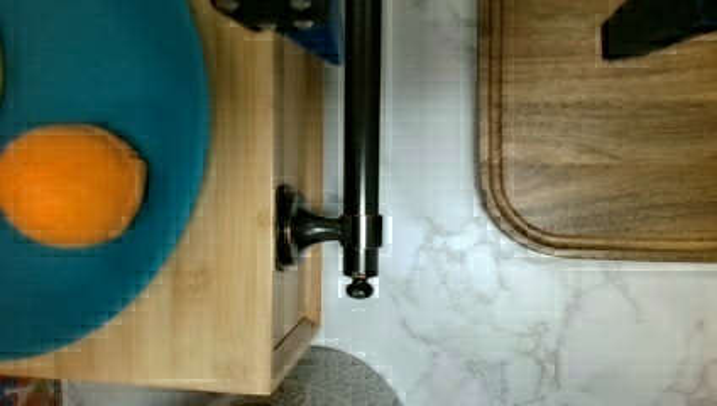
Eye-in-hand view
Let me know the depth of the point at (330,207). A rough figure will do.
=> Close to 39 cm.
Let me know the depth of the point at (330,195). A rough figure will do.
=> Close to 39 cm.
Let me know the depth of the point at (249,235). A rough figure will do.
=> Close to 26 cm.
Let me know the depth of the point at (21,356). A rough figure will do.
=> Close to 25 cm.
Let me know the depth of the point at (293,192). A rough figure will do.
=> Close to 30 cm.
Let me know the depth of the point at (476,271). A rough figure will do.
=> Close to 38 cm.
